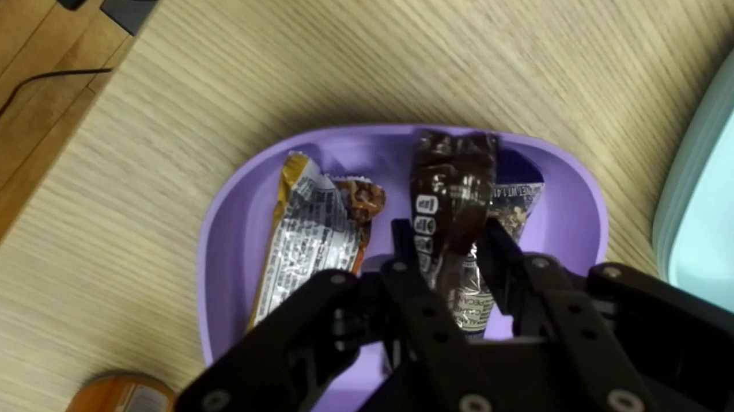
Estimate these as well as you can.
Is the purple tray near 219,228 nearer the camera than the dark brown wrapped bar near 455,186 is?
no
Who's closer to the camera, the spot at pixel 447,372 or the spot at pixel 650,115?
spot at pixel 447,372
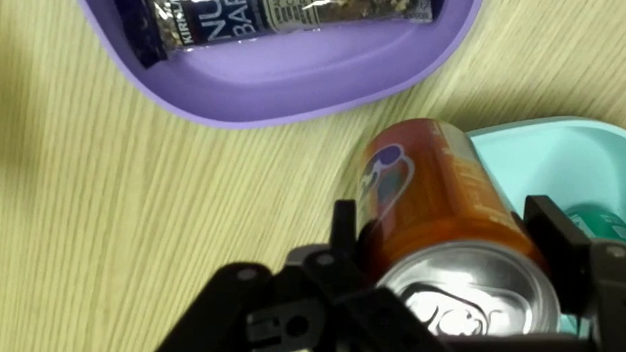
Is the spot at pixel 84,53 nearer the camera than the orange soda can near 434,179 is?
no
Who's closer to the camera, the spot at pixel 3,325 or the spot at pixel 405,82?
spot at pixel 405,82
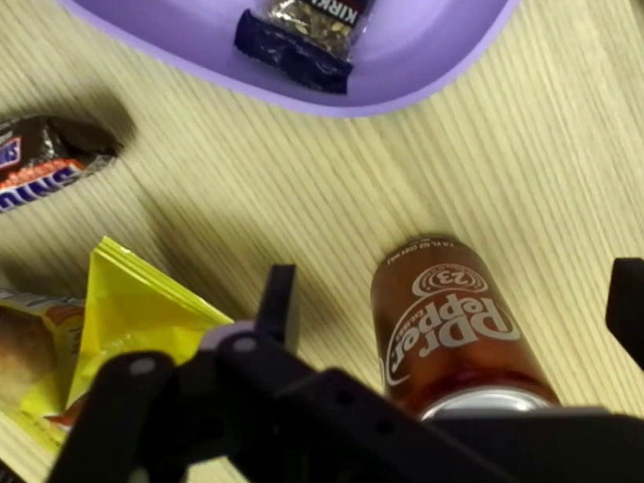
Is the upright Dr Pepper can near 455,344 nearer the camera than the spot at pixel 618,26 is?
yes
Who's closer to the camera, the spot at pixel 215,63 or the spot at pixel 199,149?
spot at pixel 215,63
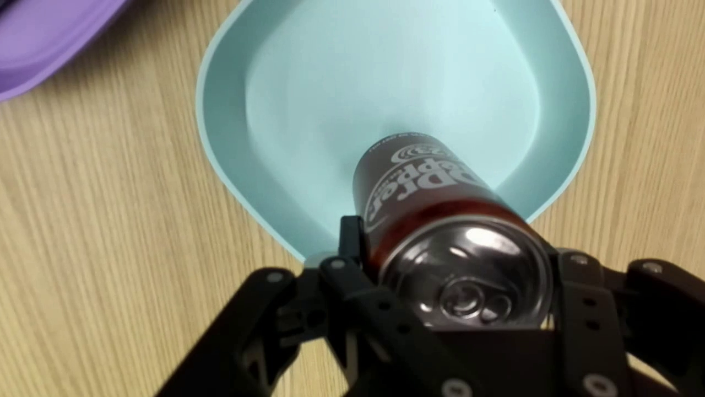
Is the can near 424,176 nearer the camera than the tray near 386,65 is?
yes
